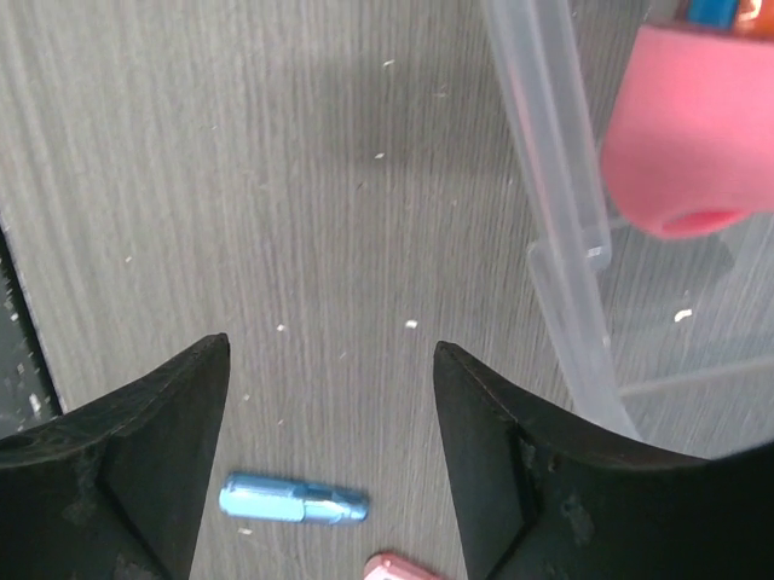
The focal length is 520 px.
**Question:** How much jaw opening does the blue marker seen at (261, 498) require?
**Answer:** ~23 mm

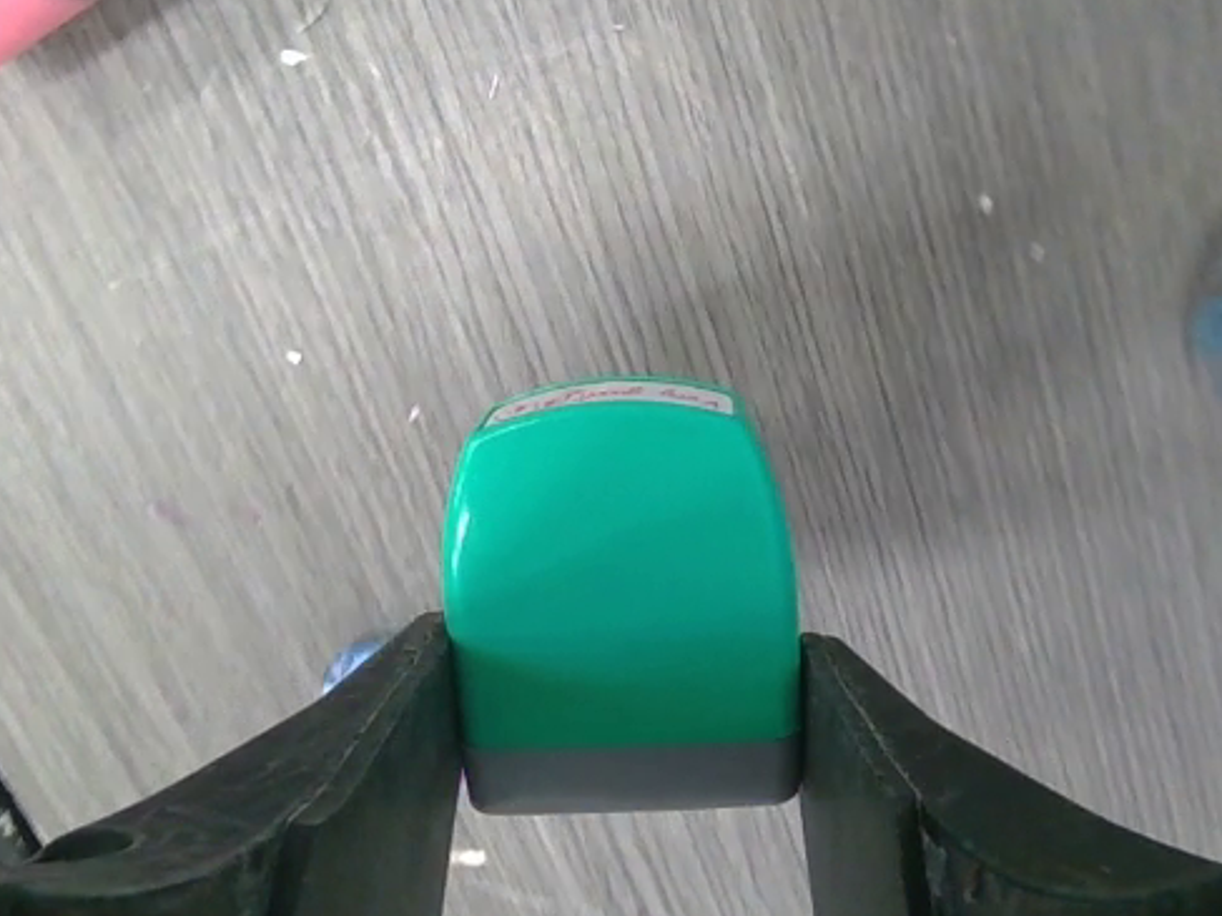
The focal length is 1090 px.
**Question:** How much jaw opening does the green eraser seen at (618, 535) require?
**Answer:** ~42 mm

